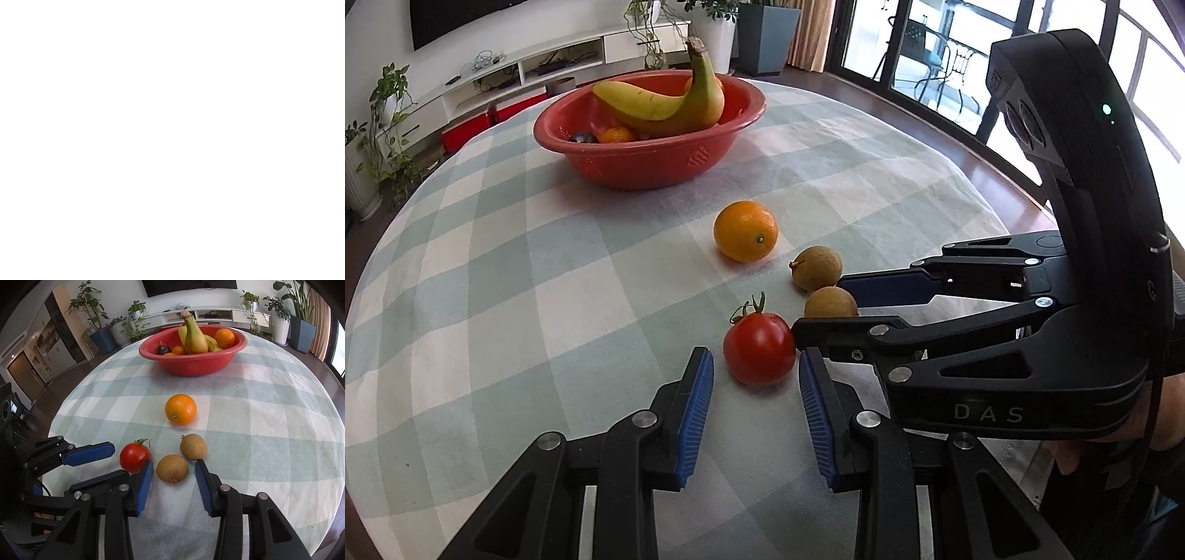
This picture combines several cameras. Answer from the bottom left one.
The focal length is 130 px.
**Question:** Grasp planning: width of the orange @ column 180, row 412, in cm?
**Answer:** Approximately 3.5 cm

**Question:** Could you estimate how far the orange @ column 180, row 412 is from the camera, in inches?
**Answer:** Approximately 5.3 in

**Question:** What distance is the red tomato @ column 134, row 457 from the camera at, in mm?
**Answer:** Approximately 120 mm

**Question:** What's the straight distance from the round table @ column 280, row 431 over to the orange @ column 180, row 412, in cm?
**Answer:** Approximately 12.0 cm

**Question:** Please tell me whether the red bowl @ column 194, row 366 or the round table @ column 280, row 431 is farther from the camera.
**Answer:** The red bowl

